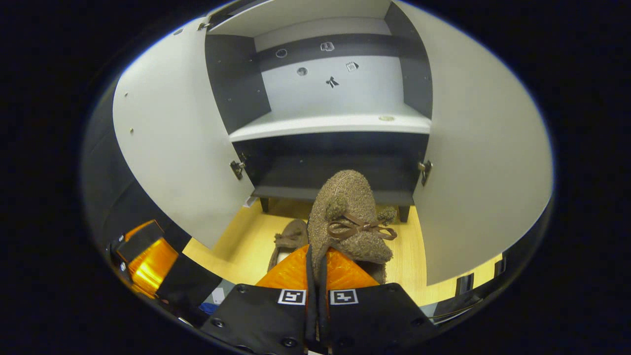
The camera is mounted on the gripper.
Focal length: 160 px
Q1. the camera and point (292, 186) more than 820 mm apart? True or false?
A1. False.

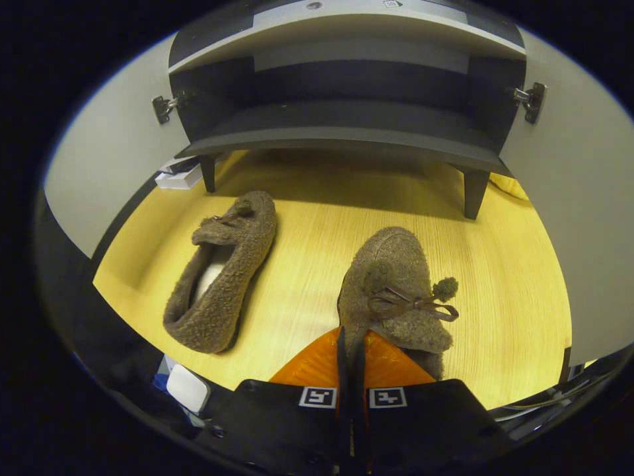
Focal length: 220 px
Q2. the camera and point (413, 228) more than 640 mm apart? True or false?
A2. False.

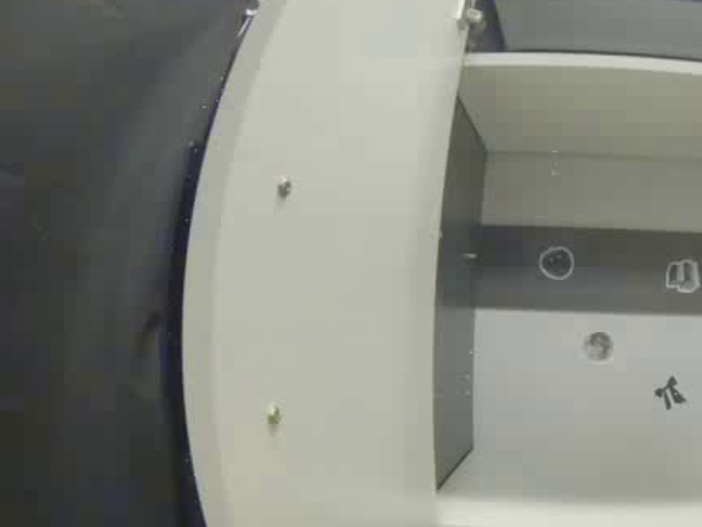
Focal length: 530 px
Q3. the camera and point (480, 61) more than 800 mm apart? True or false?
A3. False.

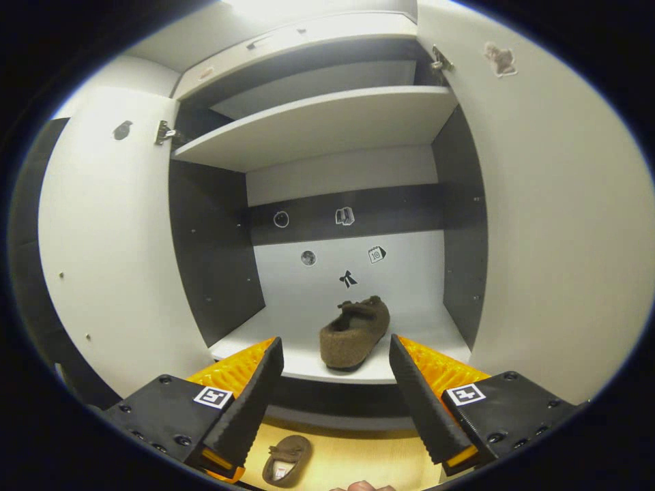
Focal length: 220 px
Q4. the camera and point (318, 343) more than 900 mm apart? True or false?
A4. False.

